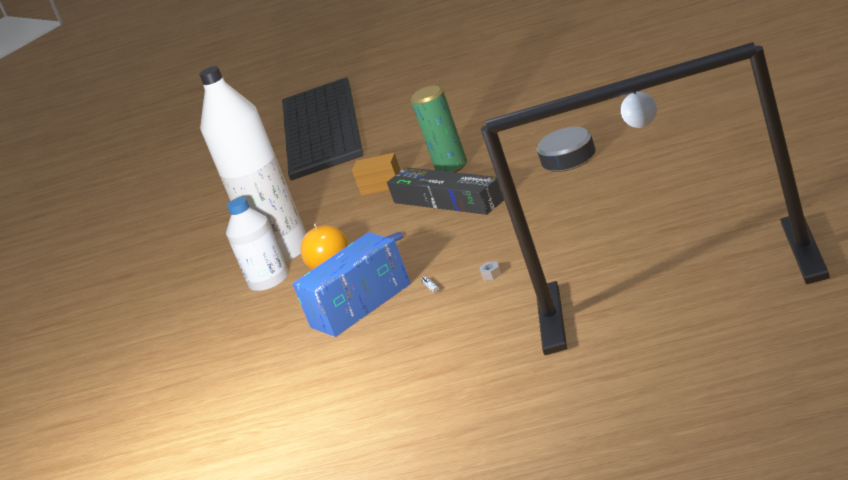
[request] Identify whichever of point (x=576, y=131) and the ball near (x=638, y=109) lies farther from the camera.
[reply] Point (x=576, y=131).
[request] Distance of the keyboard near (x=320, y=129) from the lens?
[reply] Approx. 2.92 metres.
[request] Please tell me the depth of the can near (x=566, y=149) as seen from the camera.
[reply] Approx. 2.49 metres.
